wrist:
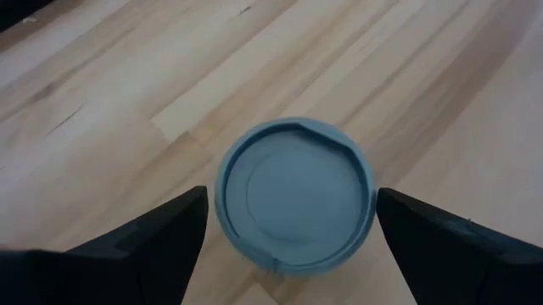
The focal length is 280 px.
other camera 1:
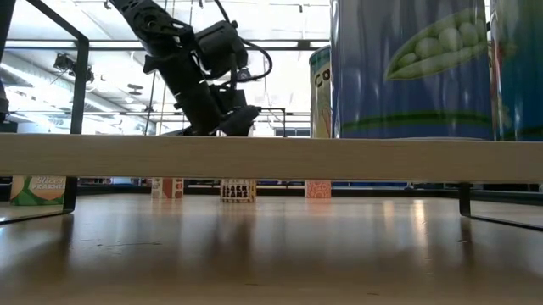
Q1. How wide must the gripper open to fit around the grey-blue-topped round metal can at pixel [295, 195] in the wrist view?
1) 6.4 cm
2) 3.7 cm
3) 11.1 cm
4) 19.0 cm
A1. 1)

